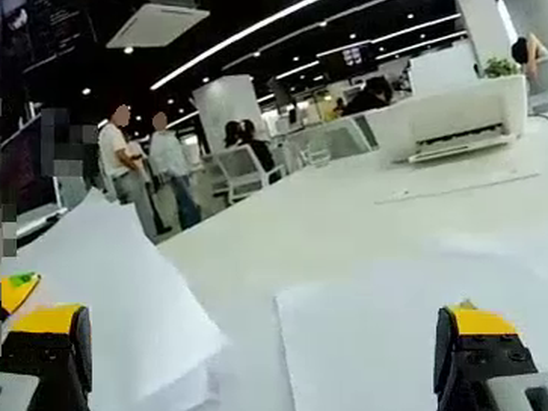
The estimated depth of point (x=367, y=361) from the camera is 7.3 inches.
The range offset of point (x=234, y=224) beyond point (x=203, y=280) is 10.3 inches.
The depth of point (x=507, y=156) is 19.1 inches.
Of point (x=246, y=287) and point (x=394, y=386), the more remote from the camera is point (x=246, y=287).
